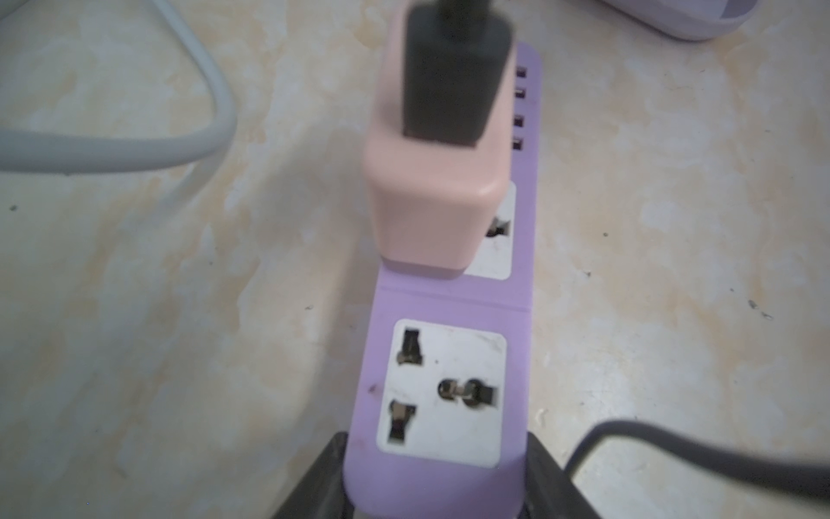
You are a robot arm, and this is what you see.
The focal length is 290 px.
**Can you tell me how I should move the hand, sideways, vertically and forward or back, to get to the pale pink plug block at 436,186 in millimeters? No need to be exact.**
right by 3 mm; up by 76 mm; back by 8 mm

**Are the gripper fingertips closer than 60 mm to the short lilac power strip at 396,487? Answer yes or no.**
yes

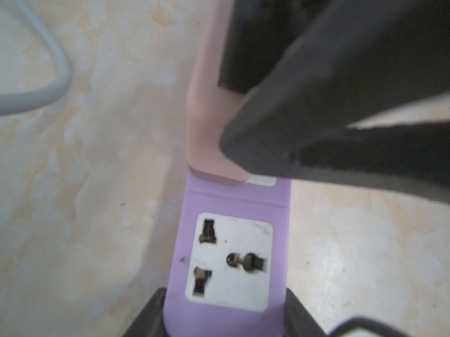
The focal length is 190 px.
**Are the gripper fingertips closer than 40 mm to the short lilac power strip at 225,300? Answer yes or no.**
yes

